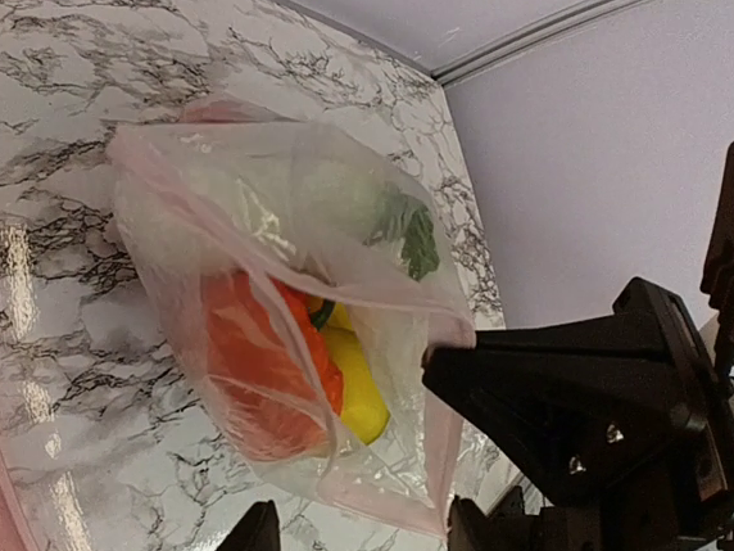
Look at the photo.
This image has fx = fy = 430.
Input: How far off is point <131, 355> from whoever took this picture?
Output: Somewhere near 25.5 centimetres.
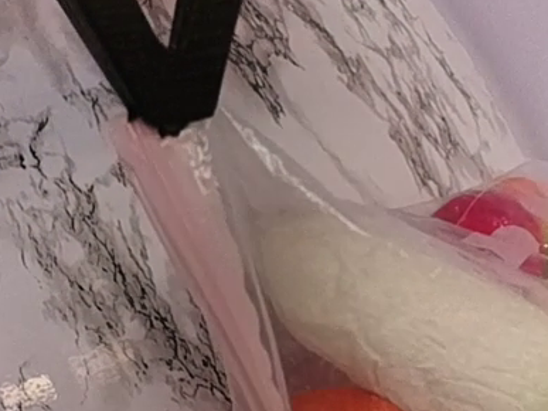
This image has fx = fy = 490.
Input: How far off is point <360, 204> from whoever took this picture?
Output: Somewhere near 29.7 centimetres.
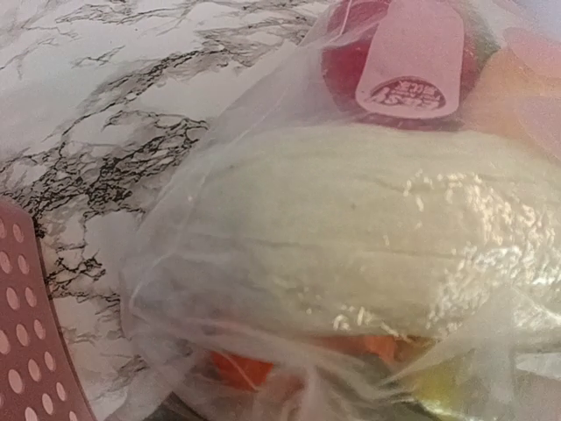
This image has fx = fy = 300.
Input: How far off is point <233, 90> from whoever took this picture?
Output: Somewhere near 16.6 centimetres.
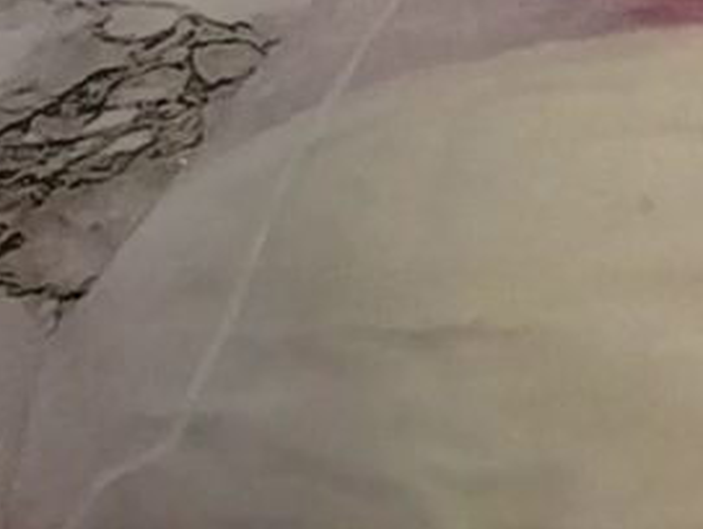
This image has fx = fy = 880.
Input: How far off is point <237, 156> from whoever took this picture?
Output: Somewhere near 15.0 centimetres.
